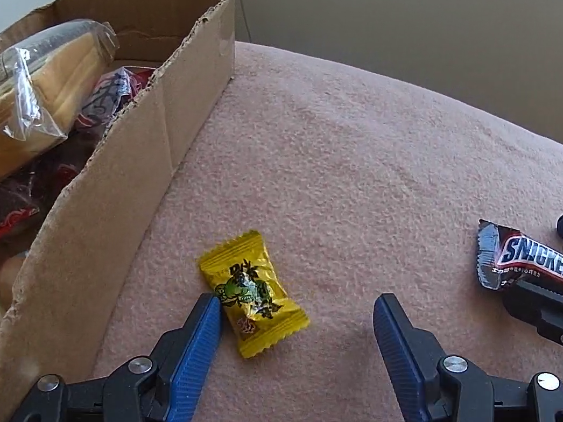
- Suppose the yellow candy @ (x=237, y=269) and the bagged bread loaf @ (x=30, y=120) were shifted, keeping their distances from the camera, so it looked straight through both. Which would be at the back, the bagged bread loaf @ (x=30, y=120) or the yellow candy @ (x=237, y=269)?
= the yellow candy
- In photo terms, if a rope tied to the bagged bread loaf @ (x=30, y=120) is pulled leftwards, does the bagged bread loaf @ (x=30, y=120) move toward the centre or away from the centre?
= away from the centre
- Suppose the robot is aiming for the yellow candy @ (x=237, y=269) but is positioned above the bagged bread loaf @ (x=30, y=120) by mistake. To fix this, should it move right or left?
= right
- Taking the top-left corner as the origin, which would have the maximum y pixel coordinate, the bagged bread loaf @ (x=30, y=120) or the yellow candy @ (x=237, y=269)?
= the yellow candy
